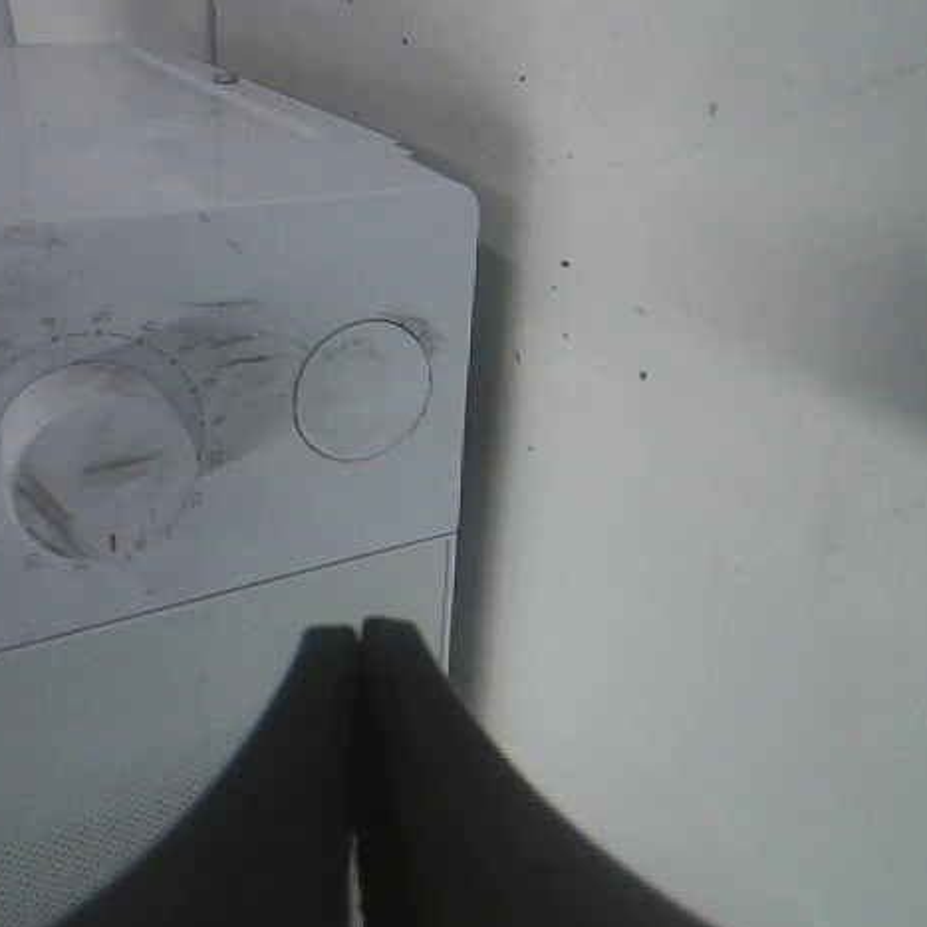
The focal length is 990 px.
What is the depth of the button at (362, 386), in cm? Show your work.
Physical span ≈ 3.4 cm
Edge pixels: (362, 320), (362, 459)
Apparent span = 459 − 320 = 139 px
Distance = focal length × physical span / apparent span = 990 × 3.4 / 139 = 24.2 cm
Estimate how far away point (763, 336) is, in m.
0.173
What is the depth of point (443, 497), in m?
0.255
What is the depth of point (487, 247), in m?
0.253
